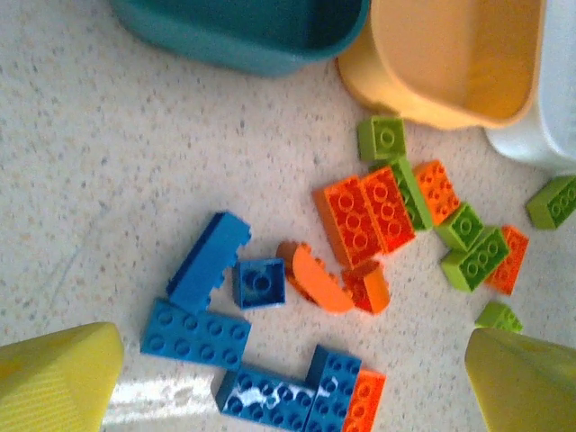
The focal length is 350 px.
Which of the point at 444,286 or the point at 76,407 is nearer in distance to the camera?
the point at 76,407

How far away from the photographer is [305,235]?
0.272 metres

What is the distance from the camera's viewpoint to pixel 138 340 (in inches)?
8.86

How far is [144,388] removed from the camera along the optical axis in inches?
8.90

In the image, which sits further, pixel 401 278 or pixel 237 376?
pixel 401 278

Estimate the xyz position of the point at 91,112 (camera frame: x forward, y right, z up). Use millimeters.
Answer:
(216, -122, 64)

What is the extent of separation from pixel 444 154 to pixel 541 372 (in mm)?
293

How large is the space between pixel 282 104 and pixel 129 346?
198 millimetres

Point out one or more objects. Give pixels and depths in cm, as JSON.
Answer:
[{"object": "blue bricks", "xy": [193, 334], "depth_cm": 22.0}]

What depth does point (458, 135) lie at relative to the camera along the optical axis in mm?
336

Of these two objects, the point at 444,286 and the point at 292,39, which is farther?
the point at 444,286

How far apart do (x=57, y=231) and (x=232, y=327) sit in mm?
122

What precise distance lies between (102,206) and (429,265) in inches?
10.68

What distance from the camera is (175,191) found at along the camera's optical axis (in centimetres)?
23.5

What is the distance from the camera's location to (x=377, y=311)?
0.260 m

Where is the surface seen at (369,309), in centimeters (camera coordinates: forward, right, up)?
(26.3, 6.1, -7.0)

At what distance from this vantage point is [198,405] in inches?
9.42

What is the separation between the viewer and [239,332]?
0.232m
